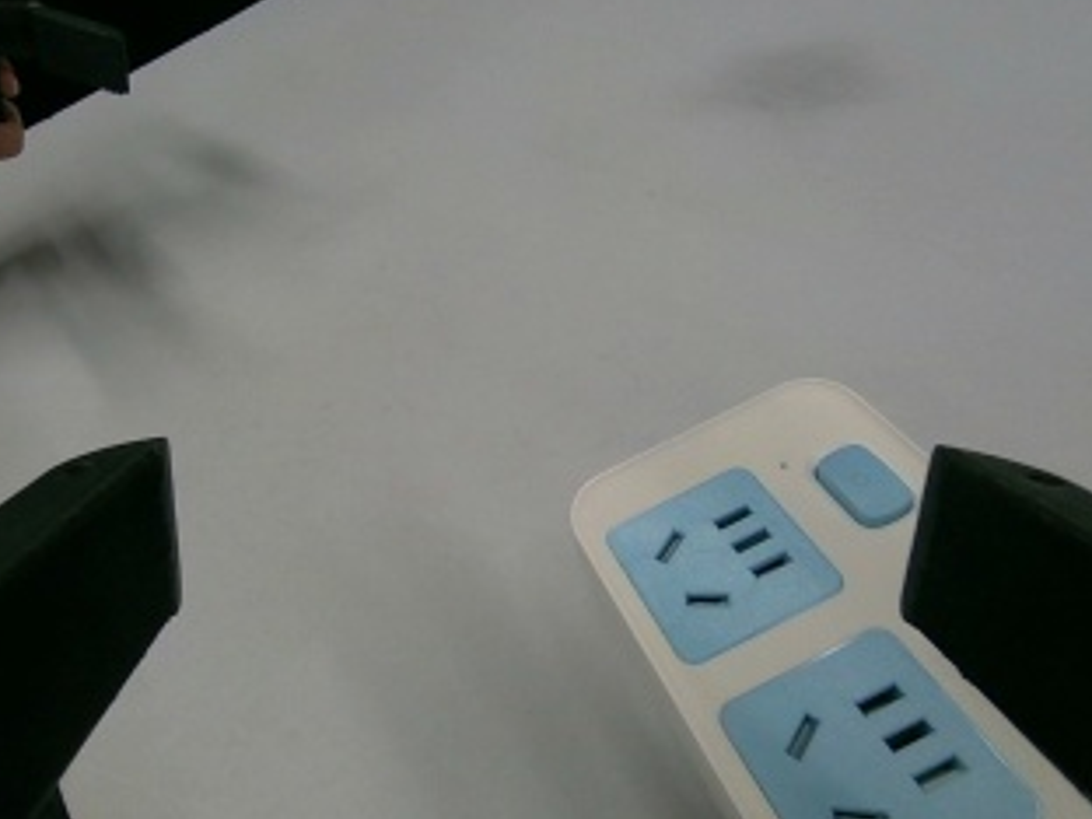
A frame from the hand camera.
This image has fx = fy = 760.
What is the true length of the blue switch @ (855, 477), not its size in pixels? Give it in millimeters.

18mm

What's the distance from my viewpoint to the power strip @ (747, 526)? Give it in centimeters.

15.3cm

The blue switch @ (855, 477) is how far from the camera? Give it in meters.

0.152m

